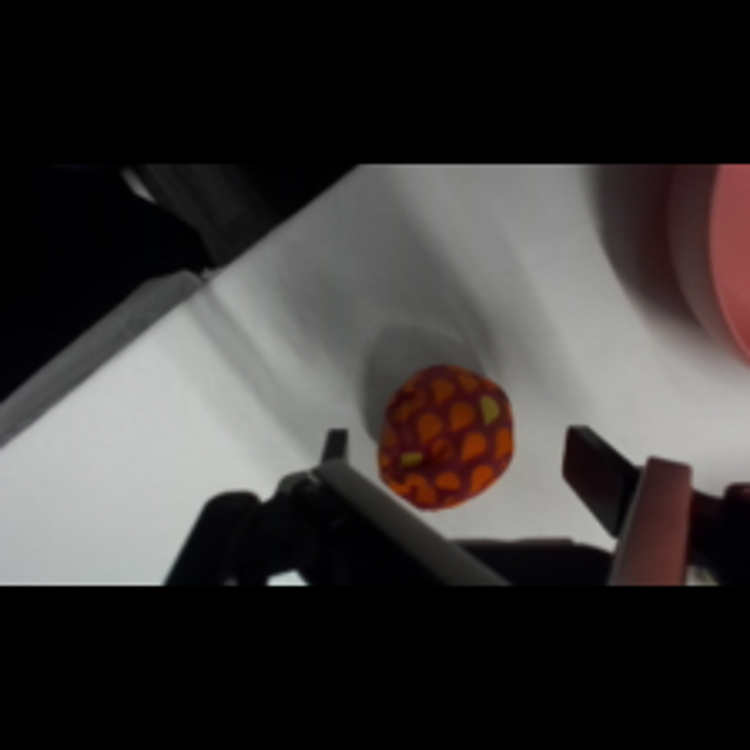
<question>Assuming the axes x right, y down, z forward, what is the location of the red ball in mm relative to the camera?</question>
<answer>(30, 24, 174)</answer>
